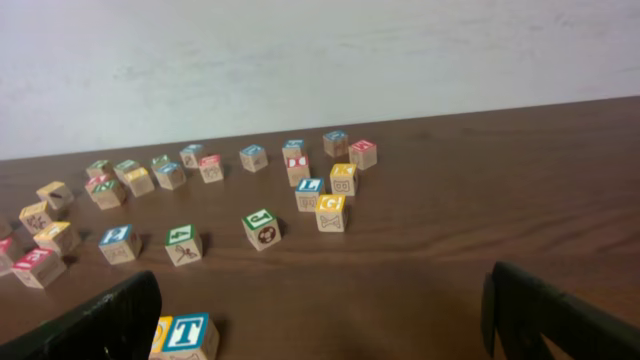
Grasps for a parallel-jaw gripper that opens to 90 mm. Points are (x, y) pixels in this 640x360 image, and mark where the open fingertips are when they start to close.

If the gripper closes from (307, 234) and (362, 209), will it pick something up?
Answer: Yes

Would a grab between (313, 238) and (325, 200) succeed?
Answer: No

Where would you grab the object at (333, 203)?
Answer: [[315, 230], [350, 208]]

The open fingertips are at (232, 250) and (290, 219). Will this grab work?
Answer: Yes

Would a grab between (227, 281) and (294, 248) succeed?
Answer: No

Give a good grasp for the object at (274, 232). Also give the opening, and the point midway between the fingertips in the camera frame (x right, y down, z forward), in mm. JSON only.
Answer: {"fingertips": [[241, 246], [284, 225]], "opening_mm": 53, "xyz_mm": [-60, 63, 363]}

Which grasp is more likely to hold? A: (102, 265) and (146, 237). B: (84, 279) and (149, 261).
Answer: A

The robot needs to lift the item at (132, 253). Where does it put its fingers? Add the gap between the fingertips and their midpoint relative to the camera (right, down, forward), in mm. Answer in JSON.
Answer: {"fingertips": [[101, 256], [147, 245]], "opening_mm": 52, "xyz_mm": [-223, 84, 374]}

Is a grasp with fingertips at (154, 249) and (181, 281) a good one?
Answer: No

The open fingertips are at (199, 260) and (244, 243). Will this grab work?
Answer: No

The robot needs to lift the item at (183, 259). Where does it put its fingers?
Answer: [[163, 259], [211, 243]]

